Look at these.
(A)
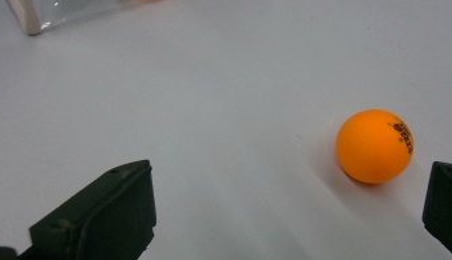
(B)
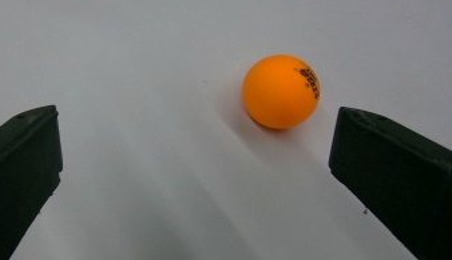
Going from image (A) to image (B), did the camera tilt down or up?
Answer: Down
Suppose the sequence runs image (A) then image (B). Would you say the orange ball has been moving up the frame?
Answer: Yes
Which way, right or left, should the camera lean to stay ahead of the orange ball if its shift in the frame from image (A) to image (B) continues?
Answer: Left
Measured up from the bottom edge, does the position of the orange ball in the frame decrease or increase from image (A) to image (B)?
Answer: Increase
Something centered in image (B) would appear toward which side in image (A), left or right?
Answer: Right
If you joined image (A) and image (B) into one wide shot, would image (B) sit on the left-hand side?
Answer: No
